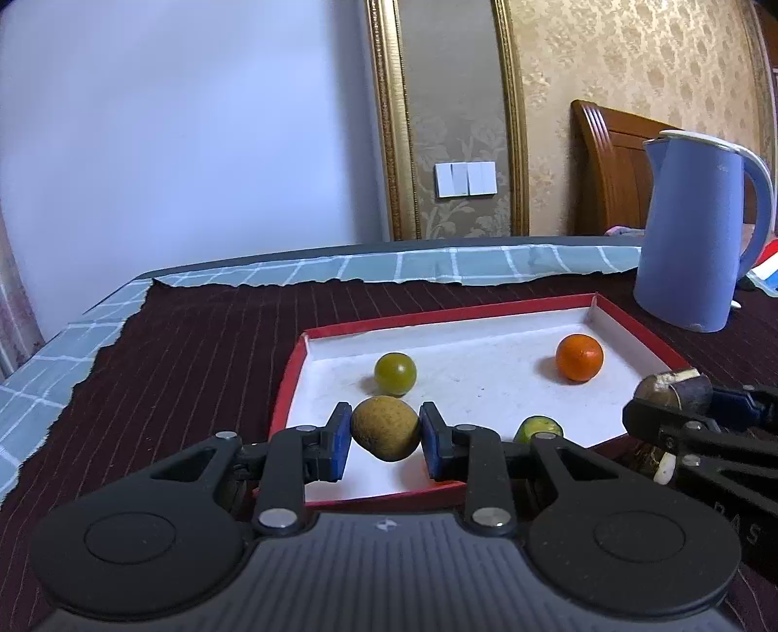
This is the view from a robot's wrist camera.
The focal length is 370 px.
Input: A mislabeled point sits on the green round fruit at (395, 369) although it was supposed to mark the blue electric kettle at (693, 264). Is the mistake an offset to the right or left?
Output: Left.
Input: Starting above the green round fruit at (395, 369), does the gripper need to move right in the image to reach the blue electric kettle at (693, 264)?
Output: Yes.
